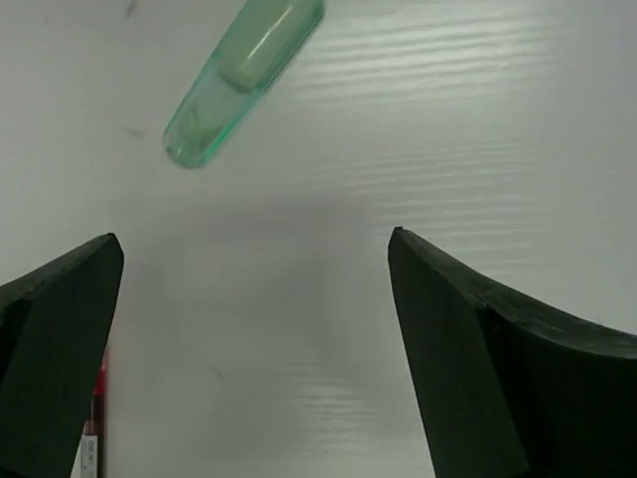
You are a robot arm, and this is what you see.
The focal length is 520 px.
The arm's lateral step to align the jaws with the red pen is 2.7 inches to the left.
